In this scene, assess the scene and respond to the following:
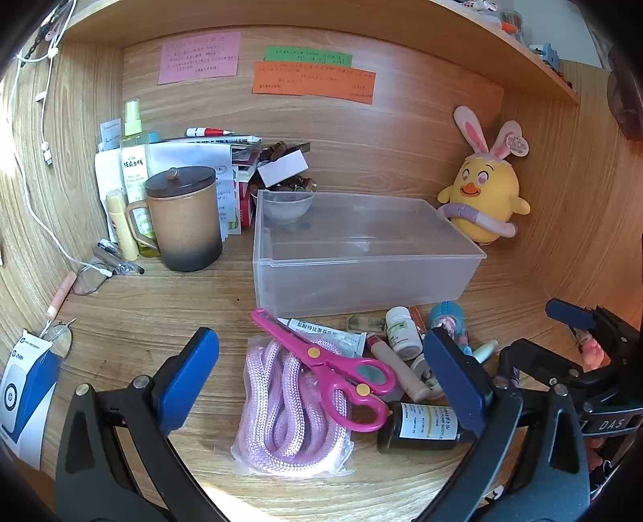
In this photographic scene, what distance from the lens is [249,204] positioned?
0.352 meters

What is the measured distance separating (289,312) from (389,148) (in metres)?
0.365

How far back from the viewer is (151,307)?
22.4 cm

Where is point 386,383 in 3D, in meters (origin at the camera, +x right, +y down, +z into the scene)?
(0.047, 0.091, 0.160)

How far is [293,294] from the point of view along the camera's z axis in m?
0.219

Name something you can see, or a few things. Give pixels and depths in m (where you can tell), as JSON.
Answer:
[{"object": "clear plastic bin", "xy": [362, 277]}, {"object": "bagged pink rope", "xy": [289, 418]}, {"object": "brown lidded mug", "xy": [185, 221], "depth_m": 0.239}, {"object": "white cable", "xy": [31, 211]}, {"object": "yellow plush chick", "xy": [486, 193], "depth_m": 0.356}, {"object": "dark bottle", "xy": [422, 428], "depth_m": 0.121}]

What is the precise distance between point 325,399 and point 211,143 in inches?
11.40

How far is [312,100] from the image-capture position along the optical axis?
1.182 feet

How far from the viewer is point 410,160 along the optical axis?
0.447 m

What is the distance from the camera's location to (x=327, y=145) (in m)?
0.411

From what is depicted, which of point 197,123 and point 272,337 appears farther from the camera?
point 197,123

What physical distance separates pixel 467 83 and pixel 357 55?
24.4 centimetres

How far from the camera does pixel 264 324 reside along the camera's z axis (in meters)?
0.185

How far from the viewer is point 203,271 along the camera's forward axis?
0.286 m

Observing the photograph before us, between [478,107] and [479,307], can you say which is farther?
[478,107]

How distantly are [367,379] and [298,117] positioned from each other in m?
0.400

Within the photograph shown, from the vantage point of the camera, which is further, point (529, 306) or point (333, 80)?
point (333, 80)

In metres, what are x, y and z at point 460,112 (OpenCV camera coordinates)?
(0.280, -0.295, 0.373)
